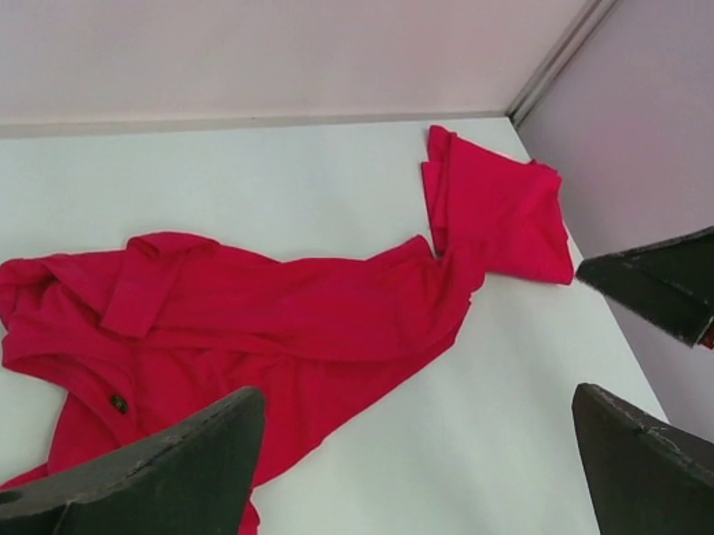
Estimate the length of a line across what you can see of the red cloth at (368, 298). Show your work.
Actual size ~ 65.8 cm
Endpoints: (68, 393), (566, 236)
Size in pixels = sqrt((566 - 68)**2 + (393 - 236)**2) = 522 px
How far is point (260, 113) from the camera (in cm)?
71.8
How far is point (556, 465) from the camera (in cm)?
69.2
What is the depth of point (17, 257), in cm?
52.5
